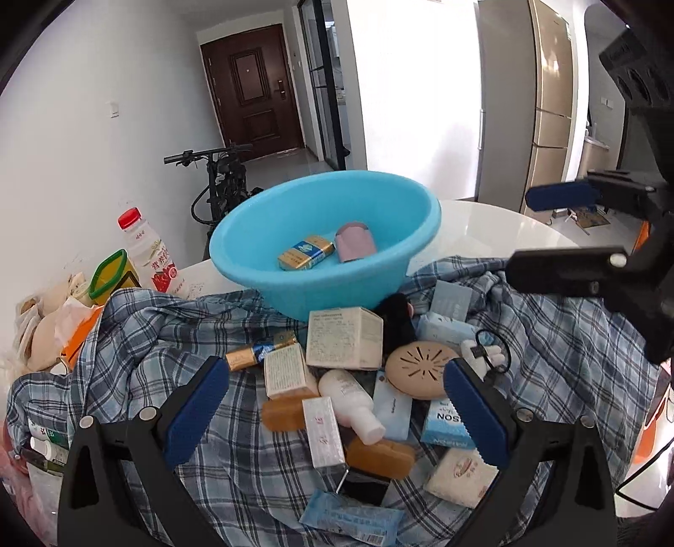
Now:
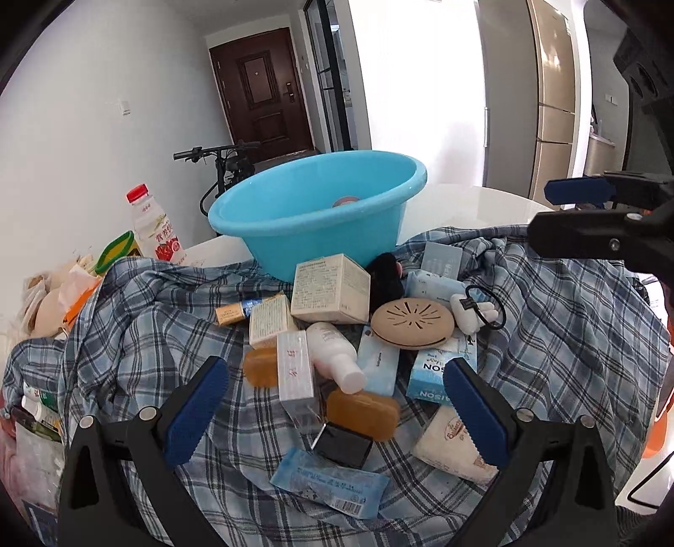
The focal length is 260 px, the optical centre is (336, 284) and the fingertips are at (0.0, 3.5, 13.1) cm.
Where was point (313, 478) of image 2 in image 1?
[340, 518]
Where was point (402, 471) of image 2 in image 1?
[415, 503]
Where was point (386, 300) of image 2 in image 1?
[398, 344]
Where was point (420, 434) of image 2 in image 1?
[431, 473]
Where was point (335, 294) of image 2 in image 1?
[354, 350]
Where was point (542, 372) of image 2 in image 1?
[540, 409]
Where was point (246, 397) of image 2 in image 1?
[265, 441]
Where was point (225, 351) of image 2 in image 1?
[238, 395]
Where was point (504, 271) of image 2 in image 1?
[511, 310]
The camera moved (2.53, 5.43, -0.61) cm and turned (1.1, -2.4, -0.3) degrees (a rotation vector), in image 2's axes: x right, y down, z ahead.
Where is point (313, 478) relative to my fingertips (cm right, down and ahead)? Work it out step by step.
In image 1: (340, 518)
Lens distortion: too large to triangulate
Estimated depth ≈ 15.2 cm
Right of the camera ≈ -1.7 cm
Down from the camera ≈ 14.3 cm
Offset = (right, down, depth) - fingertips = (-1.7, 14.3, 15.2) - (0.0, 3.5, 13.1) = (-1.7, 10.8, 2.1) cm
Between the fingers? no
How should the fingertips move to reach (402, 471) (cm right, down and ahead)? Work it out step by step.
In image 1: (415, 503)
Lens distortion: too large to triangulate
Estimated depth ≈ 17.0 cm
Right of the camera ≈ 5.5 cm
Down from the camera ≈ 15.5 cm
Offset = (right, down, depth) - fingertips = (5.5, 15.5, 17.0) - (0.0, 3.5, 13.1) = (5.5, 12.0, 3.9) cm
Between the fingers? no
